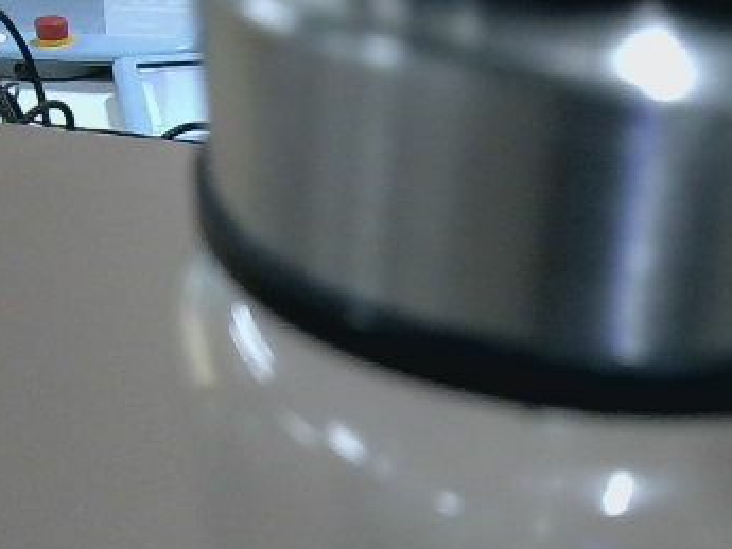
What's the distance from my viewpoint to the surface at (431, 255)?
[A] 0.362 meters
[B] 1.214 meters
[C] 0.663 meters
A

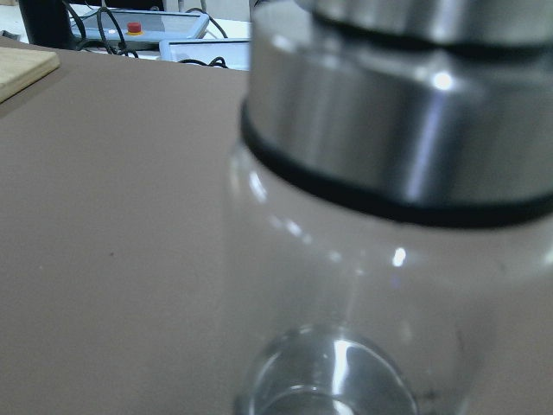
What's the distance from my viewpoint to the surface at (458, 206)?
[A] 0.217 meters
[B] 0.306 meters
B

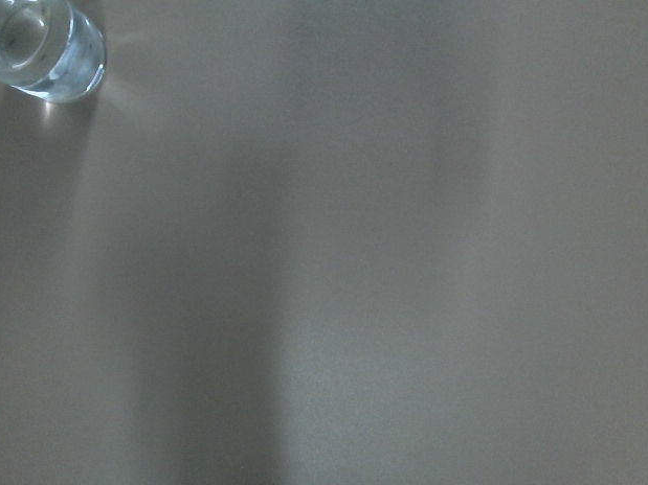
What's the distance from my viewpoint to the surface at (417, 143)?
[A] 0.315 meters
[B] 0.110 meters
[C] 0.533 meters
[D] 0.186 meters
A

